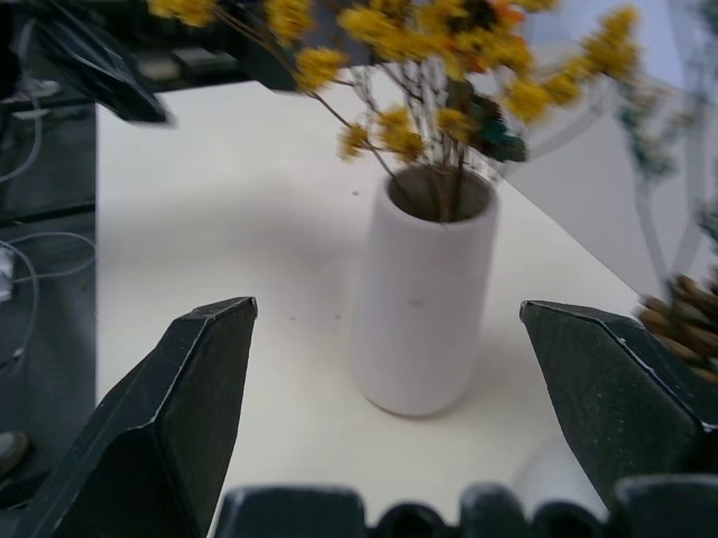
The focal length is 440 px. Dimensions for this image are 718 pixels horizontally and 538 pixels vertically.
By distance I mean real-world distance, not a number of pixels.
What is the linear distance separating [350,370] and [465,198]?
0.137 metres

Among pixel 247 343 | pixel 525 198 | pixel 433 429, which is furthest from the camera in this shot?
pixel 525 198

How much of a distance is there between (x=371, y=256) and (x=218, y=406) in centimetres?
15.7

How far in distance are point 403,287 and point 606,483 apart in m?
0.147

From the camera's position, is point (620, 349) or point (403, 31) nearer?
point (620, 349)

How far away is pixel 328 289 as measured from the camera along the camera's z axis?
349mm

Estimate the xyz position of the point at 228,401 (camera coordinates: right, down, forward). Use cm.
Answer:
(-2.3, 2.5, 8.1)

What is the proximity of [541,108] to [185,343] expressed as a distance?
149 mm

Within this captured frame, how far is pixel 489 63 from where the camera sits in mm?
159

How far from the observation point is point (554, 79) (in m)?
0.161

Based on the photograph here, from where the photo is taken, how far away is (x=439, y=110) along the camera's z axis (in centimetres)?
18.4

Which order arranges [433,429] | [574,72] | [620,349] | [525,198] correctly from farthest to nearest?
[525,198], [433,429], [574,72], [620,349]

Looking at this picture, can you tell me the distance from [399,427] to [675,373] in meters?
0.219

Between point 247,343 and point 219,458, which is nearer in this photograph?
point 219,458

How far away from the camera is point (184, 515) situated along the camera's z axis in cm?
6.3

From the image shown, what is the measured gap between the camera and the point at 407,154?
0.206 metres

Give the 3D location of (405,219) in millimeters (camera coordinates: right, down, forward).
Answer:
(22, -21, 195)

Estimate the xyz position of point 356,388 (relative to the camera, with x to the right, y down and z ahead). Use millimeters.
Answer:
(1, 78, 286)

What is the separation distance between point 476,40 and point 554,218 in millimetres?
311

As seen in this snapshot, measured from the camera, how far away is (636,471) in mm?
65

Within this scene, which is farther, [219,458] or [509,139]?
[509,139]

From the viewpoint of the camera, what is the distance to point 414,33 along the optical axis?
161mm

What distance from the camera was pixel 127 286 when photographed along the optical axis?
1.138 ft
